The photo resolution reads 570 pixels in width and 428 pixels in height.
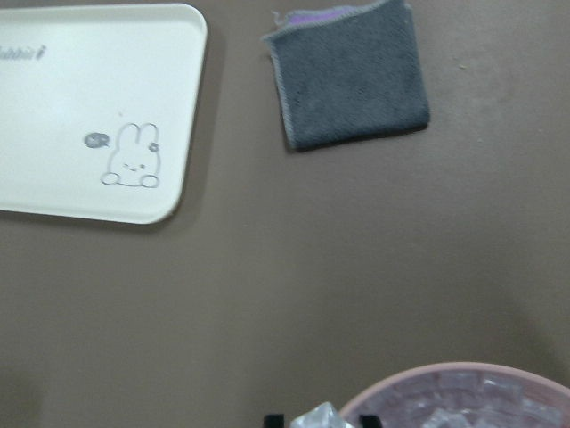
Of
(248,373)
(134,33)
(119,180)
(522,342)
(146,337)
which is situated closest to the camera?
(522,342)

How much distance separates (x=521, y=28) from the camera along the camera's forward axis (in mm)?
349

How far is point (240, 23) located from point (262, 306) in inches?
10.69

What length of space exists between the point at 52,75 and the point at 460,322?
46.0cm

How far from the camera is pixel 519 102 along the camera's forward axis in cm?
33.7

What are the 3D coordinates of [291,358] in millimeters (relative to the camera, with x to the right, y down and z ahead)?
(4, 116, 328)

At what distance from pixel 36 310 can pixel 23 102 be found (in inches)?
8.63

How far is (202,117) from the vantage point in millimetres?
390

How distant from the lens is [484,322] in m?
0.31

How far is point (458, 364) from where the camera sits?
8.63 inches

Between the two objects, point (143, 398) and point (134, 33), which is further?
point (134, 33)

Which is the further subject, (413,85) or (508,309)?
(413,85)

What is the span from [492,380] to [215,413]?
213 mm

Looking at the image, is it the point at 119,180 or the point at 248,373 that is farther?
the point at 119,180

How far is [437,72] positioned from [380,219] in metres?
0.14

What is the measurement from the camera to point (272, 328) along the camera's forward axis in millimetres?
336

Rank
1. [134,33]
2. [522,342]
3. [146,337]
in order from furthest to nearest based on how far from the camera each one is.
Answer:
[134,33], [146,337], [522,342]

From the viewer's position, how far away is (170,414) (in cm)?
33.8

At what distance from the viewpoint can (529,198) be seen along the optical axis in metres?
0.32

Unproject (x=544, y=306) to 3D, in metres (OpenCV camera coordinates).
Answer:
(0.190, 0.069, 0.302)

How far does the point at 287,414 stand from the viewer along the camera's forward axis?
320 millimetres

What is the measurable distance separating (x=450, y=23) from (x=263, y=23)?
17.2cm

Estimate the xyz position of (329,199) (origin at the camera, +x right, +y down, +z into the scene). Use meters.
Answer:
(0.037, -0.011, 0.350)
